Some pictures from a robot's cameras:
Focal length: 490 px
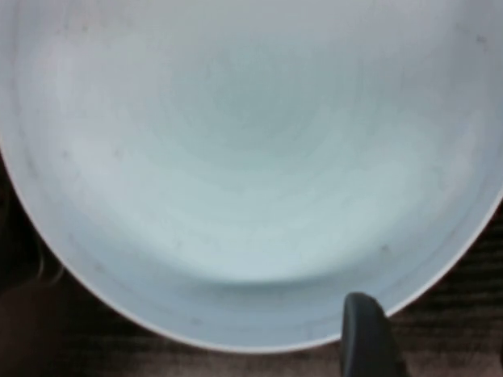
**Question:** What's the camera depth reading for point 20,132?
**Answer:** 8.2 inches

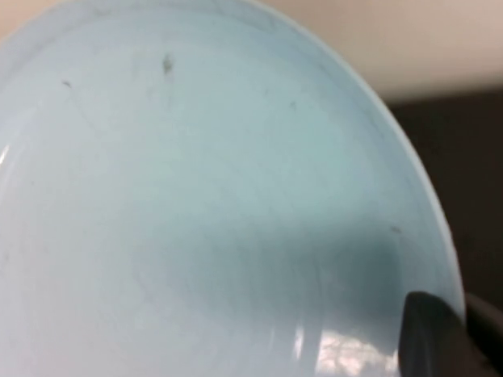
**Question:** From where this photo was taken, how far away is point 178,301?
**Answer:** 6.1 inches

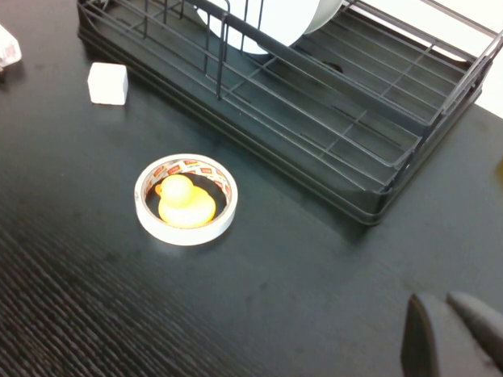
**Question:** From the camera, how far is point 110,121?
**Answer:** 20.4 inches

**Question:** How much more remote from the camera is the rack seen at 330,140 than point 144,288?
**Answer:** 5.0 inches

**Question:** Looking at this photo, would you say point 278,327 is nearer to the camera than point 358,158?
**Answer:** yes

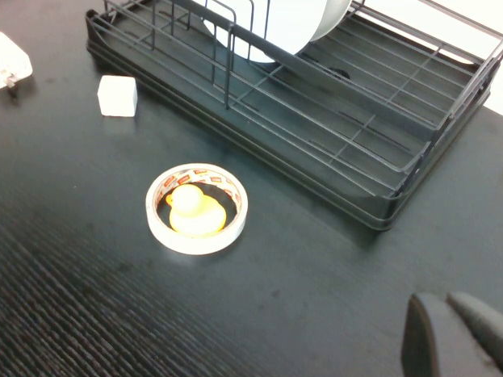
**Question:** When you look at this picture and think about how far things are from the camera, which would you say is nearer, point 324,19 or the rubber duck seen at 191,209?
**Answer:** the rubber duck seen at 191,209

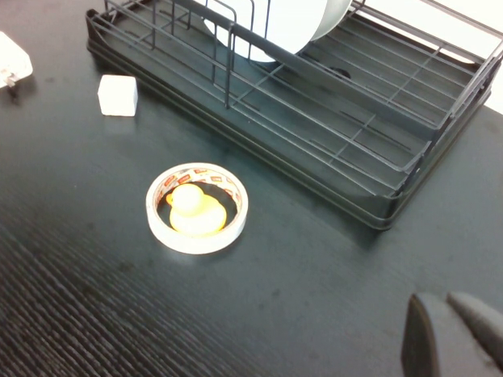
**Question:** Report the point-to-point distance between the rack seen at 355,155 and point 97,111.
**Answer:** 11.2 inches

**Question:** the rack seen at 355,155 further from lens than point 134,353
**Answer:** yes

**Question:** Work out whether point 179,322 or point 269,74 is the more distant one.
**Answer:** point 269,74

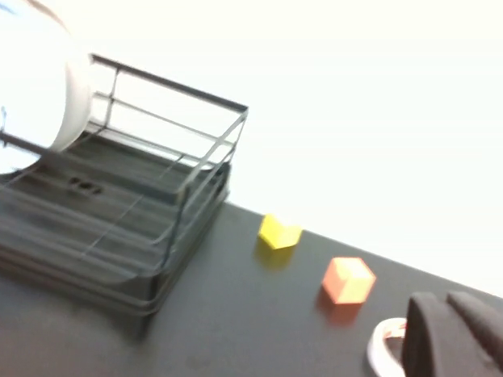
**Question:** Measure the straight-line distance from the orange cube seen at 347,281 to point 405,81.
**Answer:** 10.3 inches

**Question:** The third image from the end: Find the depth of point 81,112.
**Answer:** 21.2 inches

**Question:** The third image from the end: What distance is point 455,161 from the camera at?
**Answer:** 22.0 inches

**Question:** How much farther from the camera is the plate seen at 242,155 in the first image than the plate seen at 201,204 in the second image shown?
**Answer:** 2.1 inches

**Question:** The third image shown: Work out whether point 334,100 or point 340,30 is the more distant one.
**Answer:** point 340,30

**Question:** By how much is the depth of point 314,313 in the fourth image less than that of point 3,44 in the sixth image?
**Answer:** 6.4 inches

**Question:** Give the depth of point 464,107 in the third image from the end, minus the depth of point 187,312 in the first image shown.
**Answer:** 14.4 inches

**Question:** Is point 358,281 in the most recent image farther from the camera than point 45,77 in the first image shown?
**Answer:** yes

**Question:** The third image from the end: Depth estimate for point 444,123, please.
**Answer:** 15.3 inches

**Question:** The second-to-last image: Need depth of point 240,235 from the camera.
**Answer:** 18.0 inches

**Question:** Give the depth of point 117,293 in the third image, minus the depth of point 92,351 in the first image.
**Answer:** 6.4 inches

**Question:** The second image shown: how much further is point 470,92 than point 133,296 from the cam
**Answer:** 11.9 inches

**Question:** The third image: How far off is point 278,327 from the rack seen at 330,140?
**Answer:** 8.7 inches

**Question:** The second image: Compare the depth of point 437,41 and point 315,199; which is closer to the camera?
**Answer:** point 315,199

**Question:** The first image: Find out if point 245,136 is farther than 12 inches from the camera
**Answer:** no

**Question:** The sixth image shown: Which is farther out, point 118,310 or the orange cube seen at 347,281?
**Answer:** the orange cube seen at 347,281

